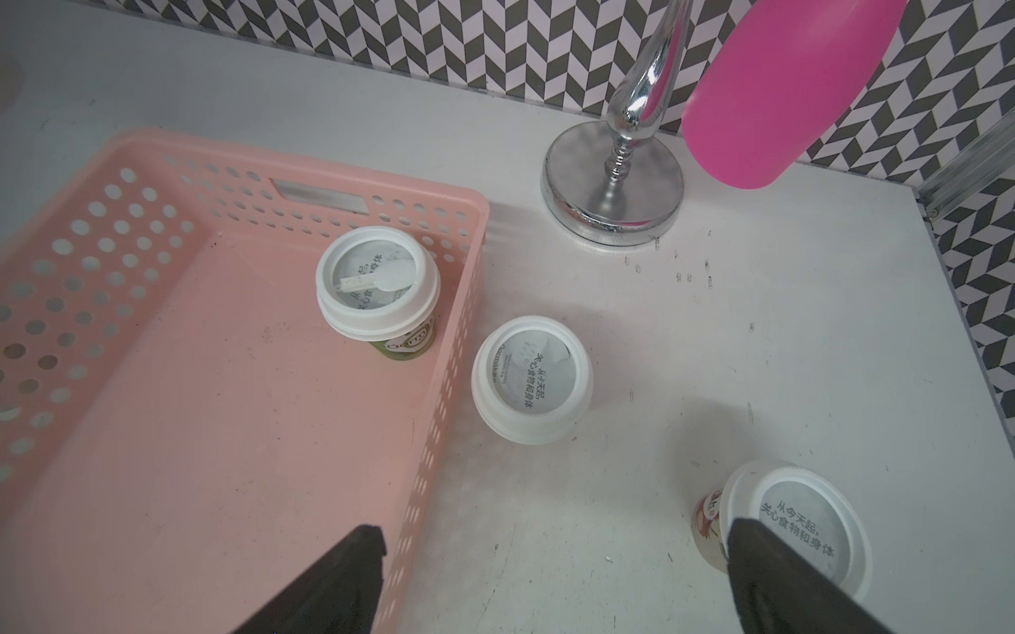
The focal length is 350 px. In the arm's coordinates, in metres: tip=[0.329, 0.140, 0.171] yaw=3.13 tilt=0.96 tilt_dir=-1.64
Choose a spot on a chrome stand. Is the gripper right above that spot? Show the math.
Chrome stand: pixel (612, 186)
Spot straight below the gripper: (516, 536)
Gap right in the image ≈ 0.089 m
Gap up in the image ≈ 0.288 m
Image right, in the arm's axes = (cos(yaw), sin(yaw)) = (cos(3.13), sin(3.13)) = (-1.000, 0.012)
Image up, in the arm's axes = (-sin(yaw), cos(yaw)) = (-0.012, -1.000)
Move = gap right * image right + gap up * image up = 0.089 * (-1.000, 0.012) + 0.288 * (-0.012, -1.000) = (-0.092, -0.287) m
New position = tip + move = (0.329, 0.140) + (-0.092, -0.287) = (0.237, -0.147) m
Length of the move = sqrt((-0.092)^2 + (-0.287)^2) = 0.301 m
Lined up (within 0.02 m)? 0.301 >= 0.02, so no
